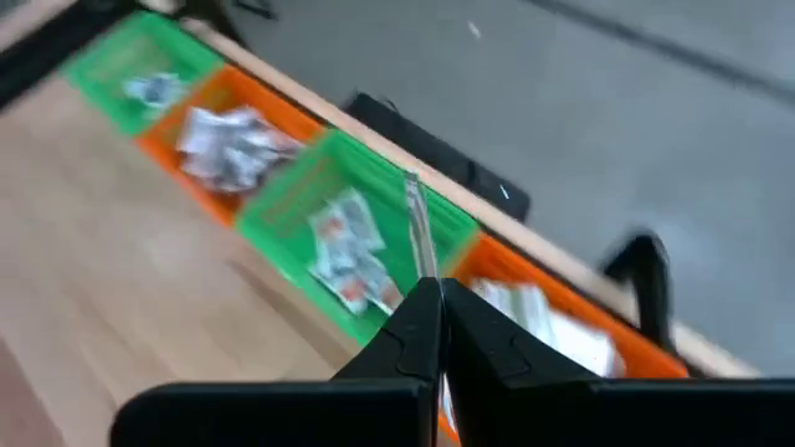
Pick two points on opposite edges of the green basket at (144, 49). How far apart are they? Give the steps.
Actual size: about 11.5 cm
Edge pixels: (96, 104), (183, 32)
Size in pixels = sqrt((183 - 96)^2 + (104 - 32)^2) = 113 px
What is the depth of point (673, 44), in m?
1.465
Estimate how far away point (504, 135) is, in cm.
138.8
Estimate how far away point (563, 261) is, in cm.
31.6
